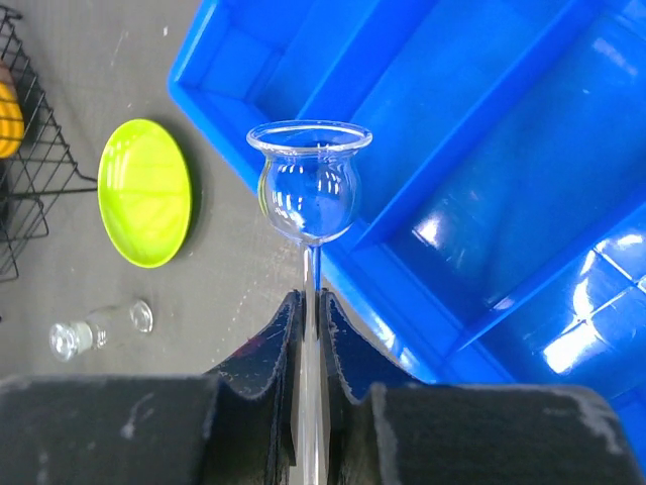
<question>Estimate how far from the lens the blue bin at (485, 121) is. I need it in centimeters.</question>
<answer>22.0 centimeters</answer>
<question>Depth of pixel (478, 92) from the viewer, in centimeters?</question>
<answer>24.6 centimeters</answer>
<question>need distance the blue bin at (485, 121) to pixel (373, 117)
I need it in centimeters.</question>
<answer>8.6 centimeters</answer>
